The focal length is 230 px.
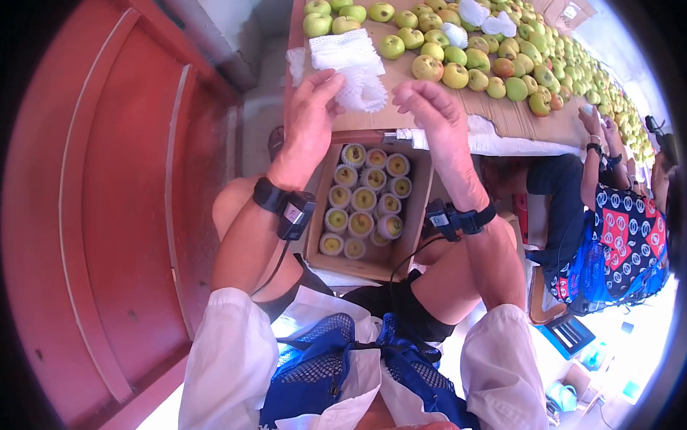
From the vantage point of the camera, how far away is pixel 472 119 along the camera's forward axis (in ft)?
1.330

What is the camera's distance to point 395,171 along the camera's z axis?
2.324 ft

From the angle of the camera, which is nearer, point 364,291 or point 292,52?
point 292,52

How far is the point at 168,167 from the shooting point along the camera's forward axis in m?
0.432

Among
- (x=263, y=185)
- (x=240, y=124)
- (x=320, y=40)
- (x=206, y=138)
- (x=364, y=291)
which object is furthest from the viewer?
(x=240, y=124)

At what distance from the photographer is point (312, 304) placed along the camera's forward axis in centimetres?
44.9

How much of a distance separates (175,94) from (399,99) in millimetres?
612

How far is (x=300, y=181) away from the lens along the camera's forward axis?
299mm

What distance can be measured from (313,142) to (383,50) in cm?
29.7

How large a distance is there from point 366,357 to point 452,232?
0.741 feet

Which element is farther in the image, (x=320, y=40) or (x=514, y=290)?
(x=320, y=40)

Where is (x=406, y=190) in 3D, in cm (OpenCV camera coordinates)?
(20.6, -8.3, 71.4)

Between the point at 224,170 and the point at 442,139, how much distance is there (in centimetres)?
76.8

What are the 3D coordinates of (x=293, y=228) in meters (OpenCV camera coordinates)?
(-0.064, 0.018, 0.286)

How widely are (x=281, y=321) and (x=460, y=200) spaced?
0.397 metres

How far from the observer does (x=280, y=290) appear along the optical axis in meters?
0.403

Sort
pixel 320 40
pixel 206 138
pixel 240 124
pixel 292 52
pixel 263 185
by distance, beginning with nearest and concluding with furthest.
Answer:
pixel 263 185 < pixel 320 40 < pixel 292 52 < pixel 206 138 < pixel 240 124

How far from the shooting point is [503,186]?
746 millimetres

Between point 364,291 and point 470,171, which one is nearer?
point 470,171

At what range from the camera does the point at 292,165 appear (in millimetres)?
281

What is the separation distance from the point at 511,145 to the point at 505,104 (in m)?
0.110

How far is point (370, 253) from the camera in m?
0.771

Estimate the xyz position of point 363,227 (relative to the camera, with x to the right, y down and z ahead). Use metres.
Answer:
(0.064, 0.039, 0.709)
